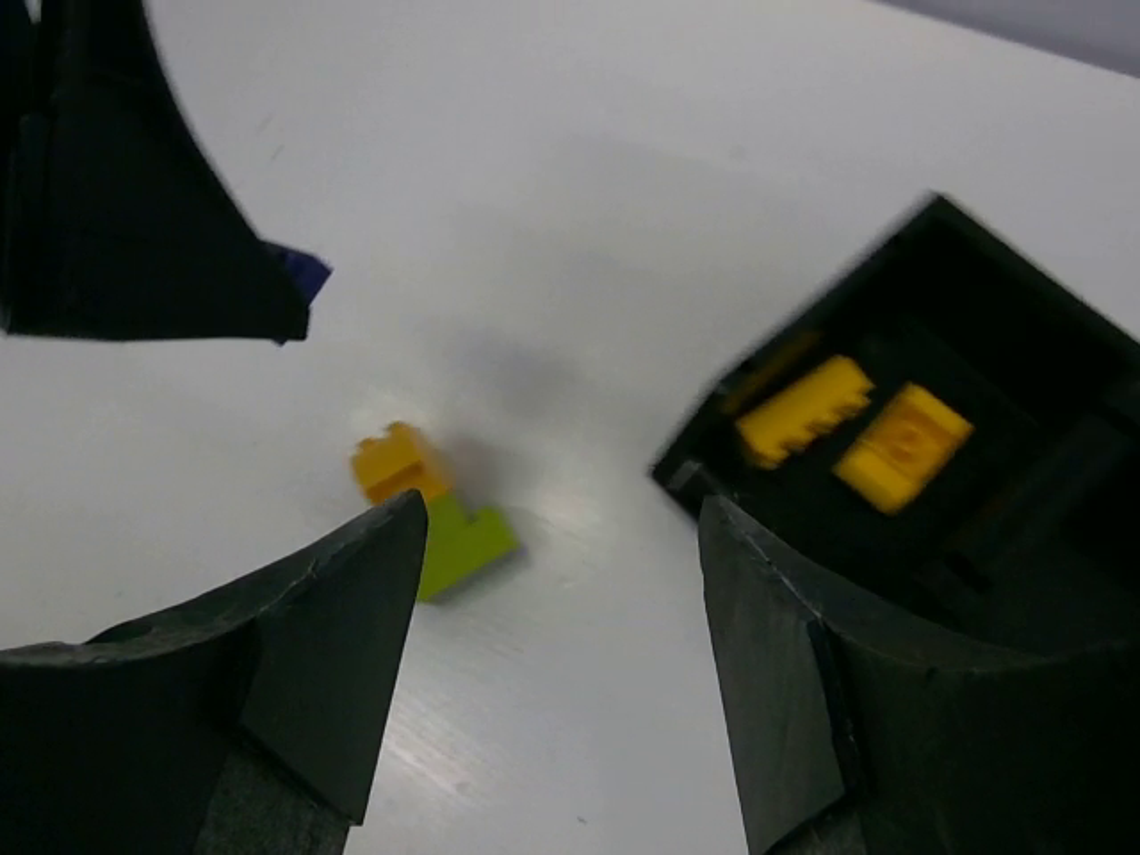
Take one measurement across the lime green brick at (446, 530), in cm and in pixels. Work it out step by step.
True size ≈ 4.0 cm
Opposite edges: (430, 501), (470, 574)
Size in pixels = sqrt((470 - 430)^2 + (574 - 501)^2) = 83 px
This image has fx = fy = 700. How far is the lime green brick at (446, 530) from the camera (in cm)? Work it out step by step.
Depth = focal length * true size / size in pixels = 700 * 4.0 / 83 = 33.7 cm
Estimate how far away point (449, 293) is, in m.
0.418
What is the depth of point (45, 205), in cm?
15.5
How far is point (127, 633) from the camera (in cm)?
7.7
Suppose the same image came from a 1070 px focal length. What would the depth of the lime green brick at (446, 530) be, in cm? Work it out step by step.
Depth = focal length * true size / size in pixels = 1070 * 4.0 / 83 = 51.6 cm
